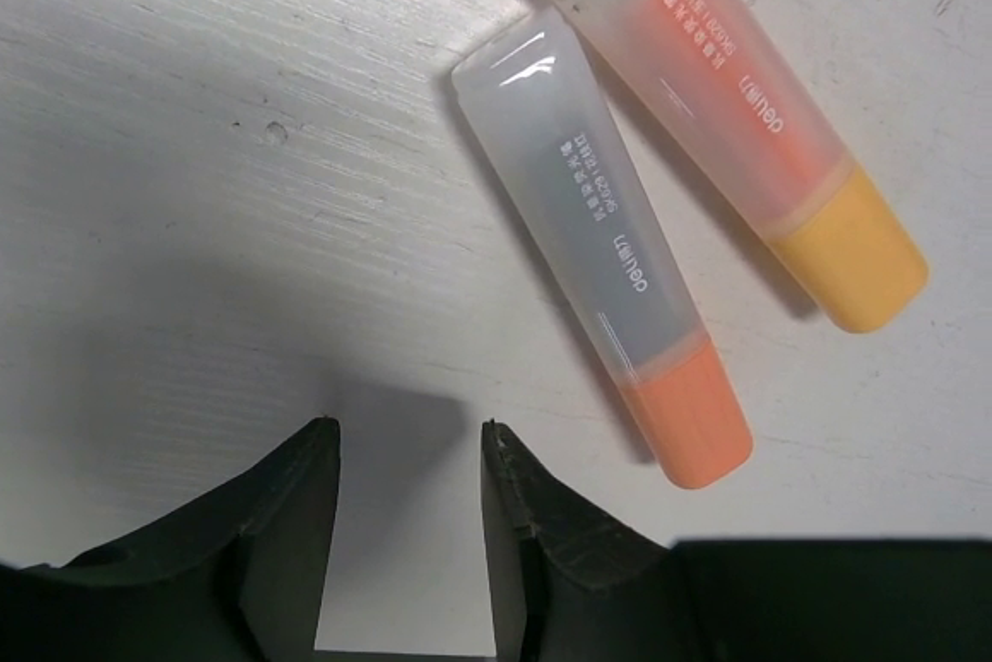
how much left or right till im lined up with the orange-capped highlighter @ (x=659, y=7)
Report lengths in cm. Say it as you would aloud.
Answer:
right four centimetres
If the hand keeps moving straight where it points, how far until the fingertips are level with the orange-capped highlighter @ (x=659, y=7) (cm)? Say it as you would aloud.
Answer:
four centimetres
